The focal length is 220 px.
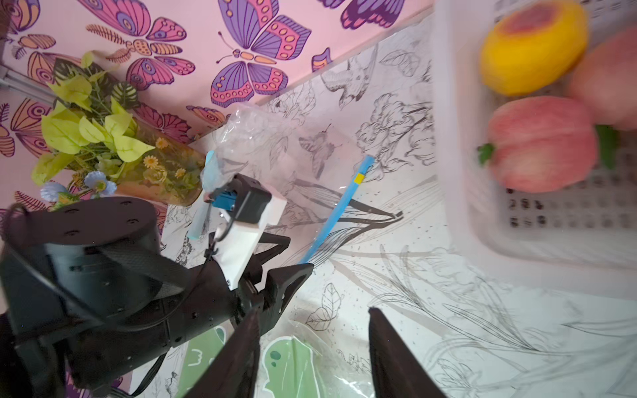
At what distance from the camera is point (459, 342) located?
0.718ft

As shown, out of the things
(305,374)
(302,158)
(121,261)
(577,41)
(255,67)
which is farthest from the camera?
(255,67)

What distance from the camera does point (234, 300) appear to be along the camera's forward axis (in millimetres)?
210

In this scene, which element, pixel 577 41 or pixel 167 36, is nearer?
pixel 577 41

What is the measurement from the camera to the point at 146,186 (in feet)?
1.603

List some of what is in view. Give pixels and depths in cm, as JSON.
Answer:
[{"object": "peach", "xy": [541, 144], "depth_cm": 16.9}, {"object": "basket", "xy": [455, 165], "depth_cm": 16.7}]

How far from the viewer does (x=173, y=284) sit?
0.160 m

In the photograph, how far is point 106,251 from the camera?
4.97 inches

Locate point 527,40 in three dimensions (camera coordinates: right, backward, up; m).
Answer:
(0.186, -0.193, 0.125)

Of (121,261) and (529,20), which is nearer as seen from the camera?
(121,261)

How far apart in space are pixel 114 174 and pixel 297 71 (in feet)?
1.332

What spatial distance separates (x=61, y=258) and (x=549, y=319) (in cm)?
35.2

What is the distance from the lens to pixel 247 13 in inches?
14.66

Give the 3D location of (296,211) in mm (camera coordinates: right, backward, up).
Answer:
(-27, -375, -25)

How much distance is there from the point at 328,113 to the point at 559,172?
297 millimetres

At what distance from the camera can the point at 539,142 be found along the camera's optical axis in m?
0.169

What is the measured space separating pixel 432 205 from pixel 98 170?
22.36 inches

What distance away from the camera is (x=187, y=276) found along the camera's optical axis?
17.2 centimetres
